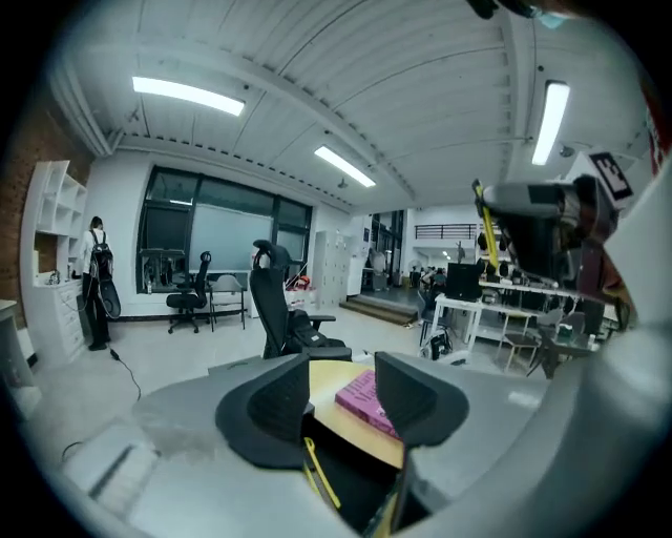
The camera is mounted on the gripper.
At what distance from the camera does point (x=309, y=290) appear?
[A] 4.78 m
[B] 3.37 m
B
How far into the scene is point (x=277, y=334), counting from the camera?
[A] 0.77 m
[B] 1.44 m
A
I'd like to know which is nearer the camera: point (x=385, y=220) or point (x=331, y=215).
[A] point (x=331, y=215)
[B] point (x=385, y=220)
A
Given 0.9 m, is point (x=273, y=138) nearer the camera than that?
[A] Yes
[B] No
B
